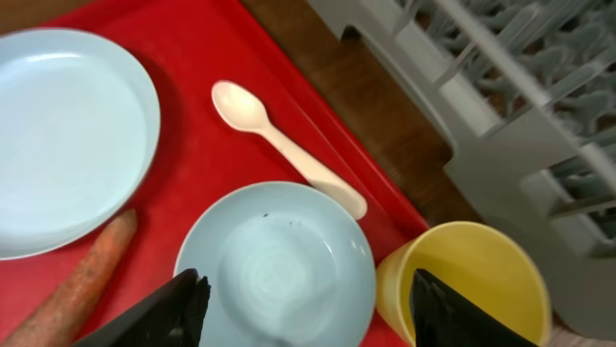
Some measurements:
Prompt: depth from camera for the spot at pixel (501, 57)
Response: Approximately 179 mm.

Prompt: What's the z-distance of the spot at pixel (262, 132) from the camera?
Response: Approximately 252 mm.

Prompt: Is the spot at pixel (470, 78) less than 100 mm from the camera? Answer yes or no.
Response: No.

